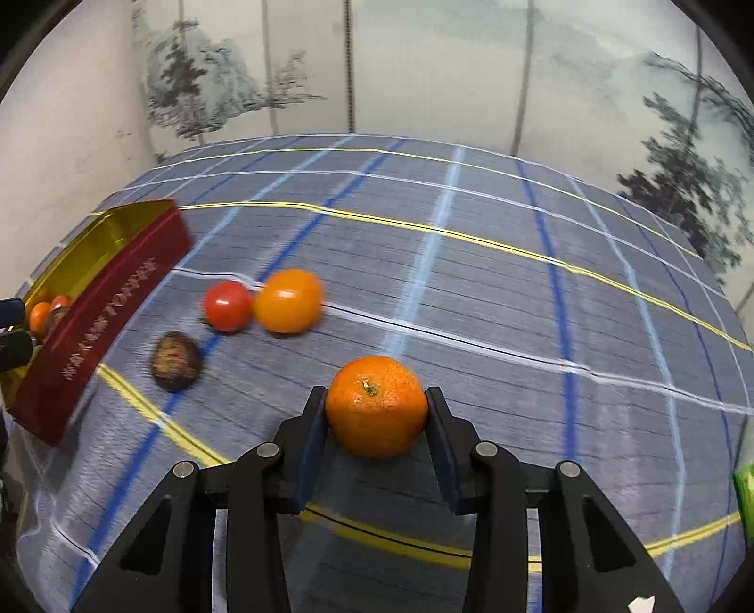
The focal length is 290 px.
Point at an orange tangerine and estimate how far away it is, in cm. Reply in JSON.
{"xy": [376, 406], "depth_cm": 9.4}
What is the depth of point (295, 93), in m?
0.79
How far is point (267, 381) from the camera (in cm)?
14.0
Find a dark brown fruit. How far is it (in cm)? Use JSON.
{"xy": [176, 361], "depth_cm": 12.6}
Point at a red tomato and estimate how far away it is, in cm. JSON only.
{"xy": [227, 305], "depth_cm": 14.5}
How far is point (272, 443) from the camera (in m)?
0.08
